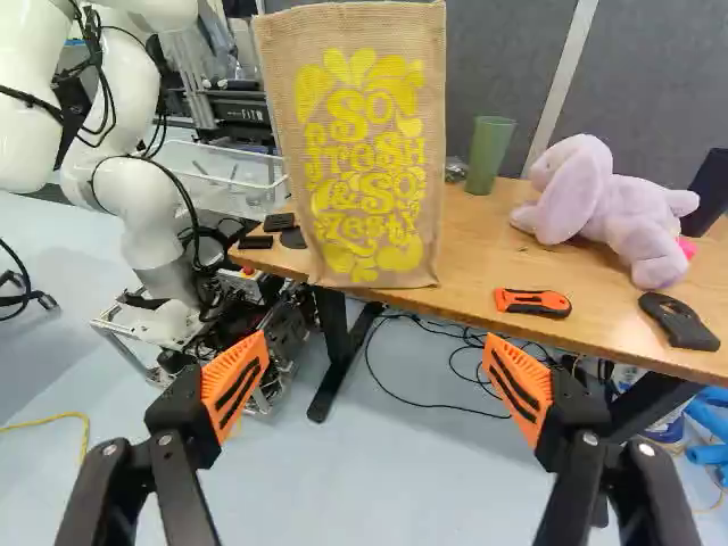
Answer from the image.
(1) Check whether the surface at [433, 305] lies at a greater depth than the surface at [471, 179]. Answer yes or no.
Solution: No
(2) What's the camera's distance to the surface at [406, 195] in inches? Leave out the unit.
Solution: 14.6
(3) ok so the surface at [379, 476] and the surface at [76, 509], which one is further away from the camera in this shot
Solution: surface at [379, 476]
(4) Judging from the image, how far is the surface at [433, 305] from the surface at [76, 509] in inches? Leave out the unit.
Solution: 15.6
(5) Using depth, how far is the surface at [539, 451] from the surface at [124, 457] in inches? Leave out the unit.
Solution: 6.6
